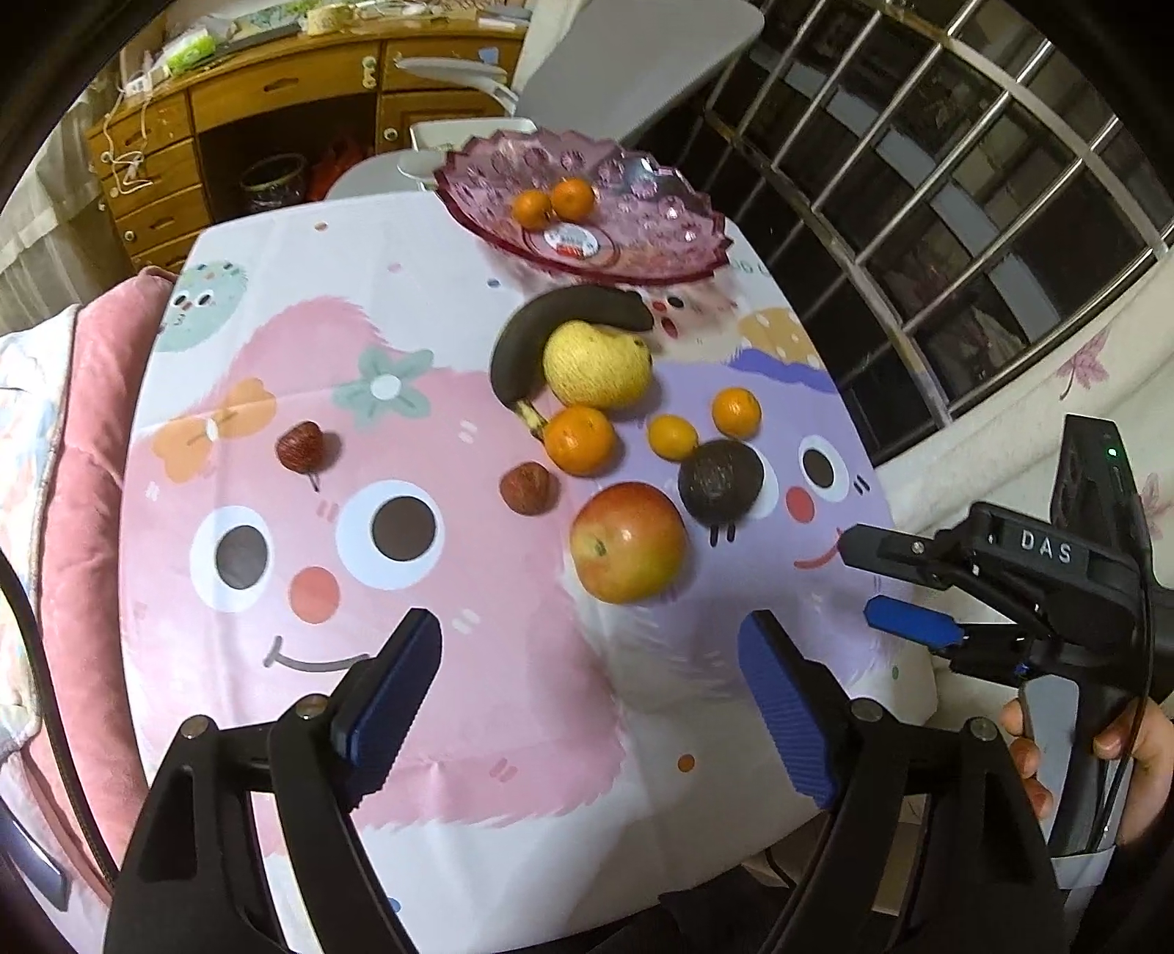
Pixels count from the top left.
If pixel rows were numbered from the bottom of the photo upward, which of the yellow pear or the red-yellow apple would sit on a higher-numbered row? The yellow pear.
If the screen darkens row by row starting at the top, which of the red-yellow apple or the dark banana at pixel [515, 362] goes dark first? The dark banana.
